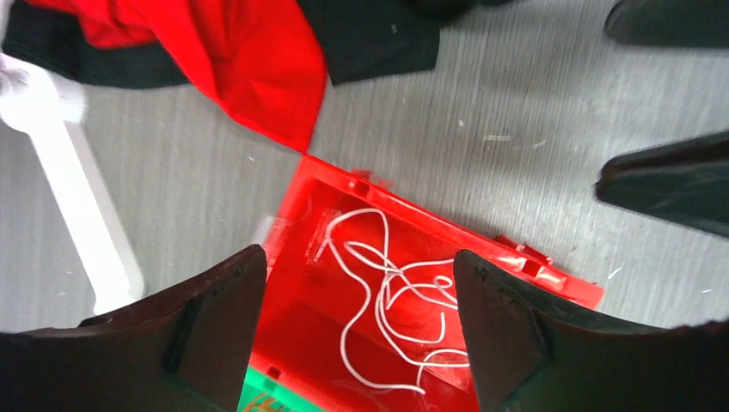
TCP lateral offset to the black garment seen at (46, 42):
left by 23.2 centimetres
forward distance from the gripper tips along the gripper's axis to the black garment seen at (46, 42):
18.6 centimetres
